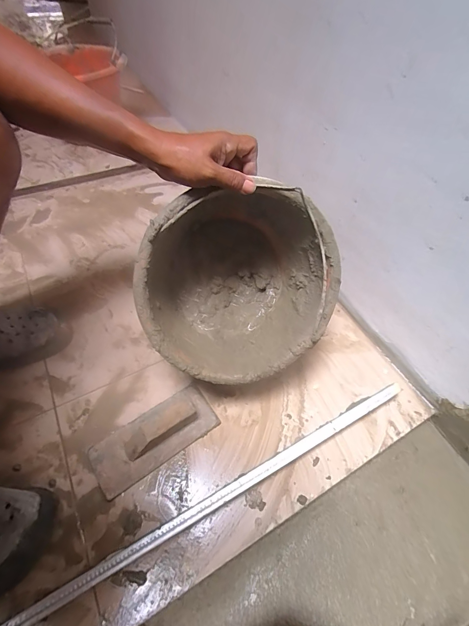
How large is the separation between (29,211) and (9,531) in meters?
0.678

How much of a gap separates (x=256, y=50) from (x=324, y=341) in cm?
63.5

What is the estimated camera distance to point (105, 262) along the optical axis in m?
0.682

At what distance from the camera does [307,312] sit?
478mm

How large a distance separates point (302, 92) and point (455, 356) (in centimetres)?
53.5

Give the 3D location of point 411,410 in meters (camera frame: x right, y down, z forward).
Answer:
(0.296, 0.161, 0.537)

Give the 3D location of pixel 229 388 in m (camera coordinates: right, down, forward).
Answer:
(-0.008, 0.127, 0.539)

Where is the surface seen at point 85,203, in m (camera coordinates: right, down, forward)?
(-0.382, -0.284, 0.790)

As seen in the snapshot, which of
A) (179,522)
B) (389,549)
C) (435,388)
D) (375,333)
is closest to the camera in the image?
(179,522)

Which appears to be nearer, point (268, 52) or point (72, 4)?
point (268, 52)

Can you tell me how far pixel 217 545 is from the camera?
418 millimetres

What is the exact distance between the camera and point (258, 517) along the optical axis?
44.0 cm

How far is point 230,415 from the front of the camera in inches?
20.32

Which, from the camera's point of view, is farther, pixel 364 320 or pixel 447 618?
pixel 364 320

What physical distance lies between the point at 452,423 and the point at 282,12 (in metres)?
0.786

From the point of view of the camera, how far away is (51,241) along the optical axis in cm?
71.3

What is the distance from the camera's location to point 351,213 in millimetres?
529

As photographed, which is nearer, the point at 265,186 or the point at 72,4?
the point at 265,186

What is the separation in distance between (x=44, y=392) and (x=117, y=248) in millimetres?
341

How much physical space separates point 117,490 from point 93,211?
0.628 metres

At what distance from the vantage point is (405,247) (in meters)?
0.464

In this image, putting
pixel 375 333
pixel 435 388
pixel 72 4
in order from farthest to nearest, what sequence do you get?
pixel 72 4
pixel 375 333
pixel 435 388

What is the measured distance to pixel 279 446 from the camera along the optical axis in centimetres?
49.6
